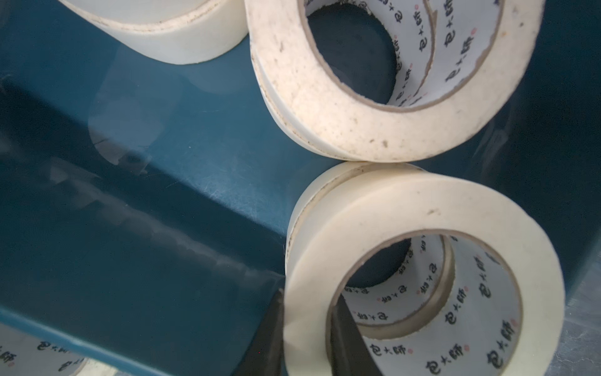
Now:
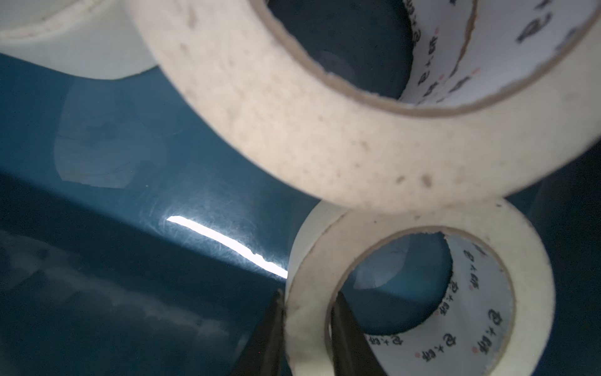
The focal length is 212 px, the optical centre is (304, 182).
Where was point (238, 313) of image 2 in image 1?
[246, 255]
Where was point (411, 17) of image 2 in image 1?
[397, 53]
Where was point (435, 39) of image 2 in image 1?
[409, 70]
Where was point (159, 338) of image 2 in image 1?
[187, 261]
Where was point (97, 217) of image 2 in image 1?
[149, 165]
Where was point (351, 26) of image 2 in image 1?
[355, 52]
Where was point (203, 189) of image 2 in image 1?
[233, 155]
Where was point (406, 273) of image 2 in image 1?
hidden
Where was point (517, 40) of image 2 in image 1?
[442, 83]
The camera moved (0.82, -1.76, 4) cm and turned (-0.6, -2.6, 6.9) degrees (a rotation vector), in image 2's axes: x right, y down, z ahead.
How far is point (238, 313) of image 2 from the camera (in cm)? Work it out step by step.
In image 1: (246, 255)
Lens distortion: small, but non-square pixels can throw off triangulation
Estimated depth ≈ 12.5 cm
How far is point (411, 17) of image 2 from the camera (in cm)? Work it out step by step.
In image 1: (397, 53)
Lens distortion: small, but non-square pixels can throw off triangulation
Estimated depth ≈ 10.4 cm
